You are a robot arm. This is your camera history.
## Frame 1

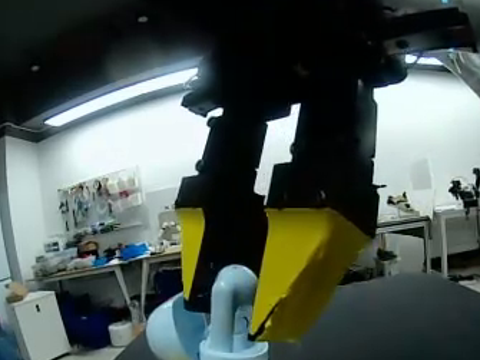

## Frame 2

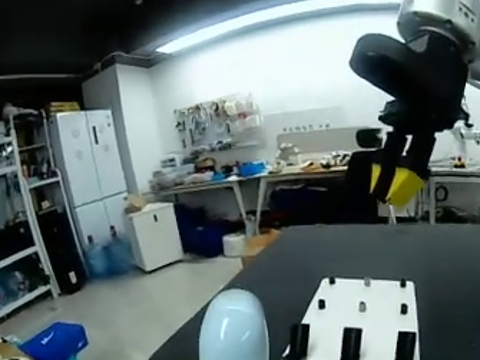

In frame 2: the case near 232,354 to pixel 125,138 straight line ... 385 cm.
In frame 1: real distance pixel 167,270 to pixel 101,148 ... 178 cm.
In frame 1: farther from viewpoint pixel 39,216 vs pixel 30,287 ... Pixel 39,216.
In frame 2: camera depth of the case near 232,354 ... 8 cm.
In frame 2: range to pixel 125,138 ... 361 cm.
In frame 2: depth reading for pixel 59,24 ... 286 cm.
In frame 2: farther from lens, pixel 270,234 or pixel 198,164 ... Pixel 198,164.
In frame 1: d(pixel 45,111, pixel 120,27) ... 130 cm.
